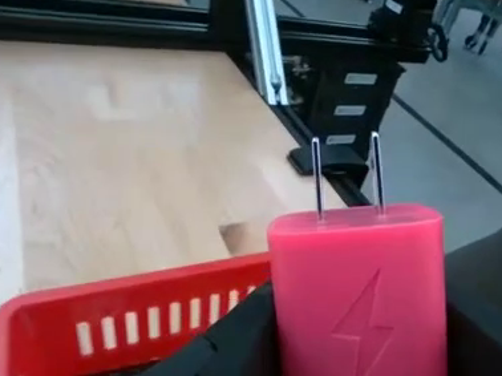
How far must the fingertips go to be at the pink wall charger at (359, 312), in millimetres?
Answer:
The gap from the gripper tips to the pink wall charger at (359, 312) is around 23mm.
